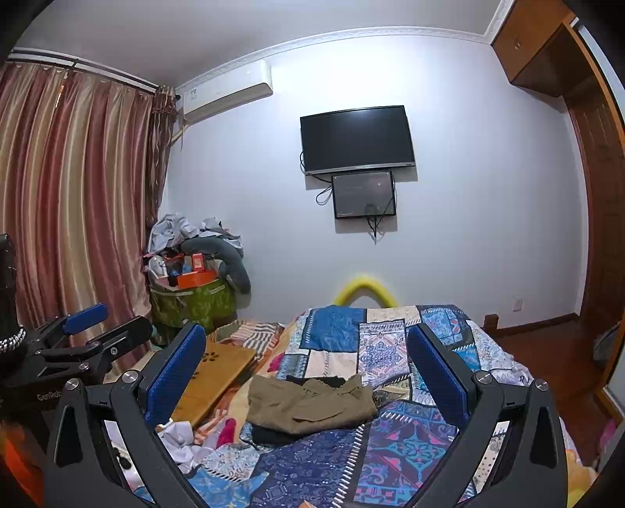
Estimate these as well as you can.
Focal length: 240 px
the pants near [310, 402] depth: 0.5 metres
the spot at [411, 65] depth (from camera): 1.2 metres
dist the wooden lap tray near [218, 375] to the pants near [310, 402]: 0.4 metres
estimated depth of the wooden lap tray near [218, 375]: 0.7 metres
